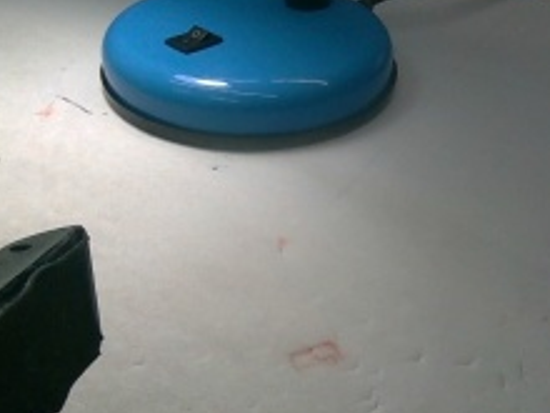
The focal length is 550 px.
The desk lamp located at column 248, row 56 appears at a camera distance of 0.234 metres.
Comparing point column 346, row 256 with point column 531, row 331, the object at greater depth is point column 346, row 256.
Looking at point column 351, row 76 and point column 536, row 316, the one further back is point column 351, row 76.
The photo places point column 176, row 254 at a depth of 0.179 metres.
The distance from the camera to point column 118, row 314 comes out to 0.161 metres.
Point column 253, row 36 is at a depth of 0.251 metres.
